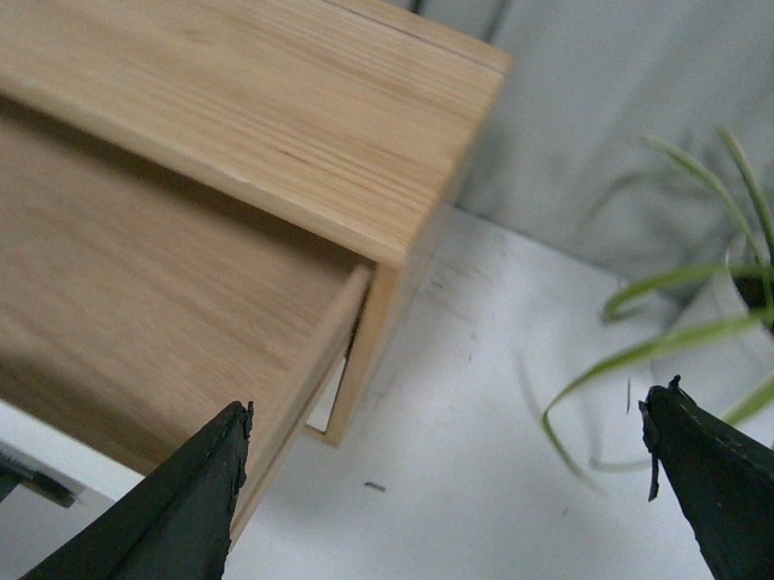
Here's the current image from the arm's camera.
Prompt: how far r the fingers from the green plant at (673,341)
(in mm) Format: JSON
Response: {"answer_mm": 322}

